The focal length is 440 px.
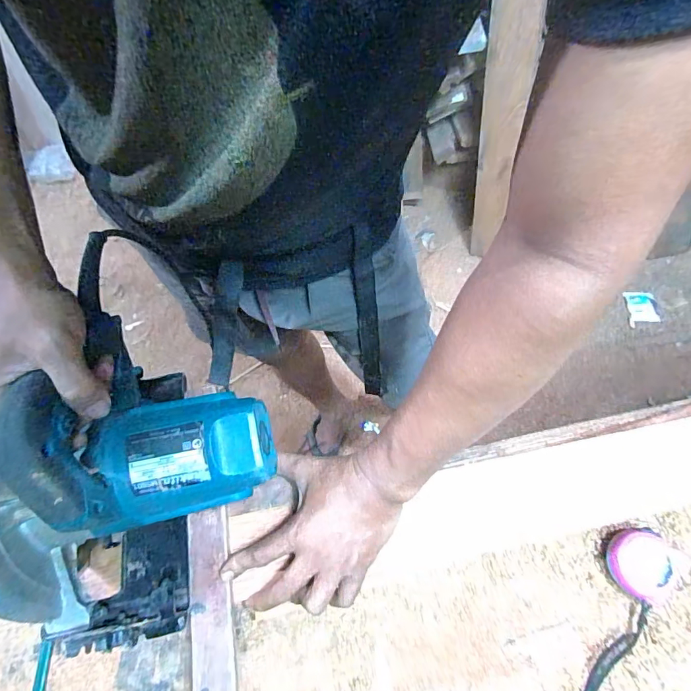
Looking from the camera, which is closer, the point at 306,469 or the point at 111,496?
the point at 111,496

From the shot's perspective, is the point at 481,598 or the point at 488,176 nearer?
the point at 481,598

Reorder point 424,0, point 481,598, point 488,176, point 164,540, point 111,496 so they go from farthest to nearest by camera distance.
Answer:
1. point 488,176
2. point 481,598
3. point 164,540
4. point 111,496
5. point 424,0

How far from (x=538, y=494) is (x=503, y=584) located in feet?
0.361

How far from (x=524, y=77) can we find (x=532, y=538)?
3.546ft

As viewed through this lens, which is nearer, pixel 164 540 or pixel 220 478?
pixel 220 478

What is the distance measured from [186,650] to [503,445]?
0.437m

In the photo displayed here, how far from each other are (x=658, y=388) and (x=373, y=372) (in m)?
1.056

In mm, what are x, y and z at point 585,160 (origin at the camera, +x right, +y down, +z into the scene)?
(107, -82, 196)

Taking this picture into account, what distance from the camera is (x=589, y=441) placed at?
521 mm

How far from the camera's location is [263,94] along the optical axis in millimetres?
213

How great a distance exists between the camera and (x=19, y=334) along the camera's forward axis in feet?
0.960

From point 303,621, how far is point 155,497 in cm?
25.1

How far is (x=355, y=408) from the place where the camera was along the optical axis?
1.250m

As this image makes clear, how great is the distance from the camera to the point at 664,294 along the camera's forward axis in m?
1.371

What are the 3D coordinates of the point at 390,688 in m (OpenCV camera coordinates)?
(0.047, 0.353, 0.442)

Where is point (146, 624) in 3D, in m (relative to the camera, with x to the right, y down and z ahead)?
(-0.176, 0.248, 0.390)

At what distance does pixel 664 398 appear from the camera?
1.210 m

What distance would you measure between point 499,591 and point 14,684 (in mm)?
526

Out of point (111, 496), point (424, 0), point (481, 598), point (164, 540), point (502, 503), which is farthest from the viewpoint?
point (502, 503)

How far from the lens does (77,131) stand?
0.303 meters

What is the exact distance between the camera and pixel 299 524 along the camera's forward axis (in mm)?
374

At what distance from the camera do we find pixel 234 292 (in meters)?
0.438
